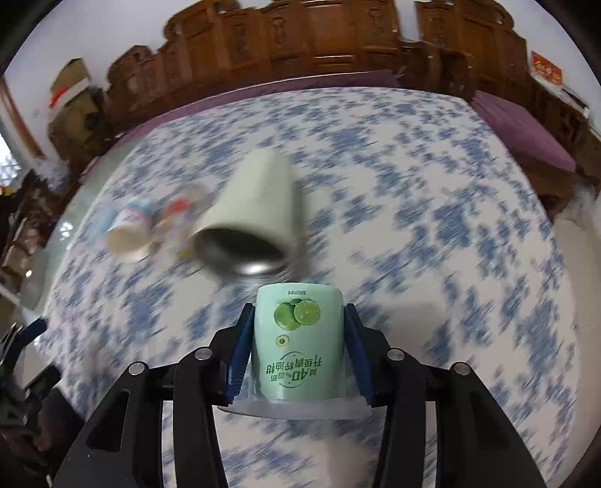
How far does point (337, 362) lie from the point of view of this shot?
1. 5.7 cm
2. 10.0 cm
2
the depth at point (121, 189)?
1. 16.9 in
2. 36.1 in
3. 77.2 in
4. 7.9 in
1
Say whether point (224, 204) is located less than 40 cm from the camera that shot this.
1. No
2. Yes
2
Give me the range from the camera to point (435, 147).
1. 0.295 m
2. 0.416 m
1
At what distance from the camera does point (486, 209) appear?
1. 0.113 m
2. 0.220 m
2
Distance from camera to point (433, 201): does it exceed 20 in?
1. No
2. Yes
1
